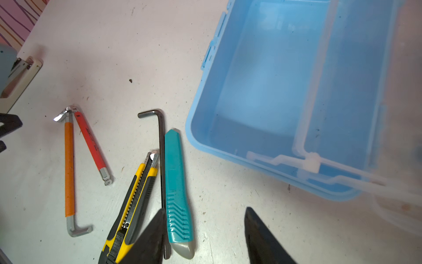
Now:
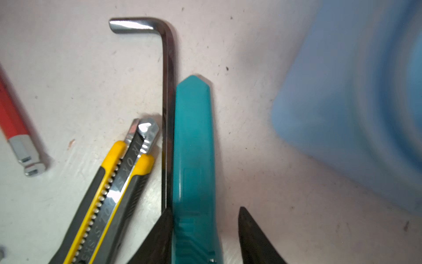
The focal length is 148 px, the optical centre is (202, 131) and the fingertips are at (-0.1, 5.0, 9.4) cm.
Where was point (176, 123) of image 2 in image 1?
[165, 150]
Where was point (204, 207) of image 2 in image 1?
[178, 187]
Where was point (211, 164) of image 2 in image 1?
[181, 166]
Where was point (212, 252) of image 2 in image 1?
[184, 210]
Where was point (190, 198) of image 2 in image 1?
[172, 184]
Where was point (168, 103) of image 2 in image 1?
[161, 143]
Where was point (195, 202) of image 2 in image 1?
[174, 185]
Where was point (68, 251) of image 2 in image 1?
[120, 219]
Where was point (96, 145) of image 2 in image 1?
[133, 168]
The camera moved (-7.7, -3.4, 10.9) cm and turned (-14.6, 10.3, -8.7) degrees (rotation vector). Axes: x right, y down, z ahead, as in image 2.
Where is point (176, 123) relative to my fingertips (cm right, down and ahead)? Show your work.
Match in image 1: (165, 150)
Lens distortion: small
Corrected for the turn = (165, 150) rotated by (14.6, -10.3, 8.7) degrees = (135, 104)
Parallax in x = 135 - 176 = -41 px
Pixels from centre = 135 - 202 = -67 px
Depth = (focal length * move right - pixels from centre * move ahead) / parallax = (148 * (-7.7) - (-67) * 10.9) / (-41) = (-1139.6 - (-730.3)) / (-41) = -409.3 / (-41) = 10.0 cm
Right of the camera = (x - centre x) * depth / focal length = (176 - 202) * 10.0 / 148 = -1.8 cm
Down from the camera = (y - centre y) * depth / focal length = (123 - 131) * 10.0 / 148 = -0.5 cm
Offset = (right, down, depth) - fingertips = (-1.8, -0.5, 10.0) - (-0.1, 5.0, 9.4) = (-1.7, -5.5, 0.6) cm
If I closed now, would that point be between the fingertips? no
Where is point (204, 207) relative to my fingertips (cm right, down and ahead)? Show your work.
Match in image 1: (178, 187)
Lens distortion: small
Corrected for the turn = (178, 187) rotated by (14.6, -10.3, 8.7) degrees = (146, 142)
Parallax in y = 142 - 207 = -65 px
Pixels from centre = 142 - 131 = 11 px
Depth = (focal length * move down - pixels from centre * move ahead) / parallax = (148 * (-3.4) - 11 * 10.9) / (-65) = (-503.2 - 119.9) / (-65) = -623.1 / (-65) = 9.6 cm
Right of the camera ~ 0.1 cm
Down from the camera ~ 4.6 cm
Offset = (right, down, depth) - fingertips = (0.1, 4.6, 9.6) - (-0.1, 5.0, 9.4) = (0.2, -0.4, 0.2) cm
If I closed now, would that point be between the fingertips? yes
